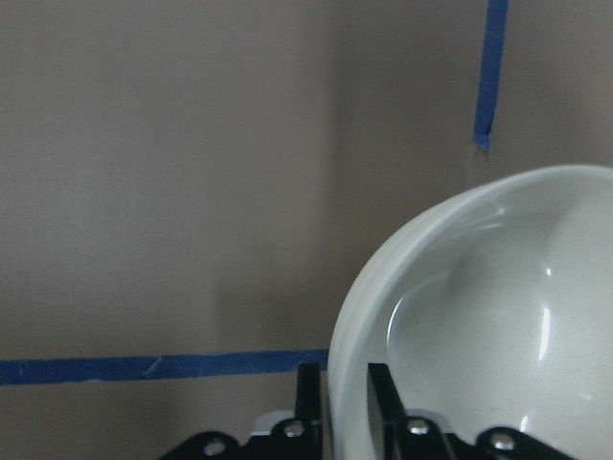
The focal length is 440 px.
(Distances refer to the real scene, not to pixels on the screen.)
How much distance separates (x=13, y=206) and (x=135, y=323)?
2.44 inches

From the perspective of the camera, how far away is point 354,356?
0.151 m

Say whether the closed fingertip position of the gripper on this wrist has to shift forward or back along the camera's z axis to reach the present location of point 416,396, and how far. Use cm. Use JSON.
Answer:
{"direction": "forward", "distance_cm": 3.5}

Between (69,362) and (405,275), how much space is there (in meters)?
0.139

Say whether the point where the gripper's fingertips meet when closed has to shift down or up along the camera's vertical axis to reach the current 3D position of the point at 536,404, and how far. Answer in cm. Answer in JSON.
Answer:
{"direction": "down", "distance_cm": 2.0}

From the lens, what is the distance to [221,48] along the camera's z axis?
0.170 meters

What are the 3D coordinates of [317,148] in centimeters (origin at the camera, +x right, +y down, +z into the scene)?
(0.4, -3.5, 18.4)

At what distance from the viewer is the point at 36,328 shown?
17.0 centimetres

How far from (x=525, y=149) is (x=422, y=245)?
0.078 meters

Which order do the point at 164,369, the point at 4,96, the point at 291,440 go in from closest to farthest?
the point at 291,440 < the point at 4,96 < the point at 164,369

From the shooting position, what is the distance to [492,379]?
0.200m

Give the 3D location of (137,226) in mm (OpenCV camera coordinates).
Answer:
(-67, -2, 173)

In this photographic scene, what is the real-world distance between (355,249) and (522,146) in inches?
3.63

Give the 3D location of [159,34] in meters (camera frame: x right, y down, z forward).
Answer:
(-0.056, -0.073, 0.165)

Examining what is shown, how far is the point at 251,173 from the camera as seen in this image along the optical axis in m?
0.179

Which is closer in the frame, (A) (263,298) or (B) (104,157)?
(B) (104,157)

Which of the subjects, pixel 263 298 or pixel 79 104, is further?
pixel 263 298

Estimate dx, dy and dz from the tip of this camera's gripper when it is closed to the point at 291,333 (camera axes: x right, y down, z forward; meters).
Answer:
(-0.020, -0.013, 0.033)

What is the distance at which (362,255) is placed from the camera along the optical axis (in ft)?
0.641

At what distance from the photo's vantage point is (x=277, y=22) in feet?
0.569

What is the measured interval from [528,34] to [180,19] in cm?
15.0

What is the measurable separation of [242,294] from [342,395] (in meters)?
0.063

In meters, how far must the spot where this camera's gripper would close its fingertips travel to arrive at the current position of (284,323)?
0.043

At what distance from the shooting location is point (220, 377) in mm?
189

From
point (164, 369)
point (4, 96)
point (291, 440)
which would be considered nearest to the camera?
point (291, 440)

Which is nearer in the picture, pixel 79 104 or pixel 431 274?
pixel 79 104

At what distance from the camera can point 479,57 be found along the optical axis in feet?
0.638
